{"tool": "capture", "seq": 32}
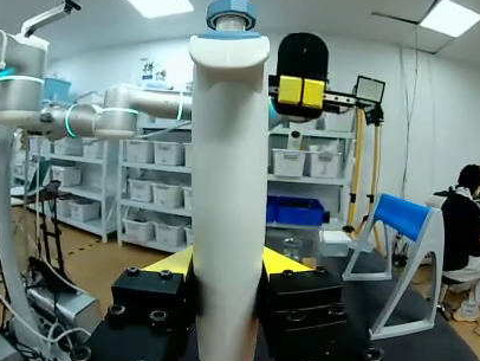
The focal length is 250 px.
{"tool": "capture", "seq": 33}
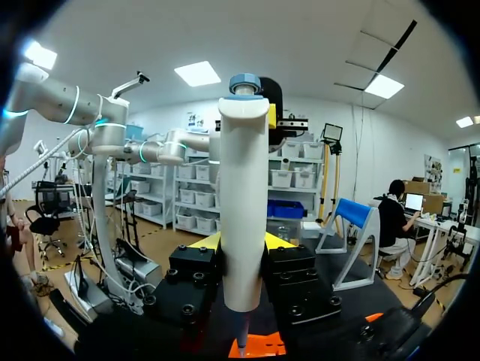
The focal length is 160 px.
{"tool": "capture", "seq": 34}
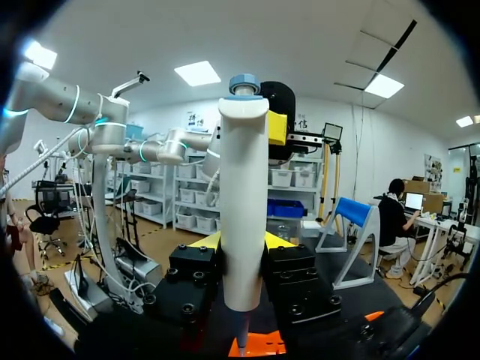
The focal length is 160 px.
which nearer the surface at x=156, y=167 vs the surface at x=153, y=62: the surface at x=153, y=62
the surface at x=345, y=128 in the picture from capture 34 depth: 242 centimetres
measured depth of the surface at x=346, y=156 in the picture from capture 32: 246 centimetres
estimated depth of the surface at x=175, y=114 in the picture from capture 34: 316 centimetres
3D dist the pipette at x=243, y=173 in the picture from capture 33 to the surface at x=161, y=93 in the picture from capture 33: 353 centimetres
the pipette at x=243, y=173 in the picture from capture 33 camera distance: 11 centimetres
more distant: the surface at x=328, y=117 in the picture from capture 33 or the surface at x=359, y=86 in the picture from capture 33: the surface at x=328, y=117 in the picture from capture 33
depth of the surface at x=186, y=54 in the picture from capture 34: 159 centimetres
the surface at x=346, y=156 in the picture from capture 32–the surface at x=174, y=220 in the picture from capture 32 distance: 201 centimetres
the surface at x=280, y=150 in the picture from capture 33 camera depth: 236 centimetres
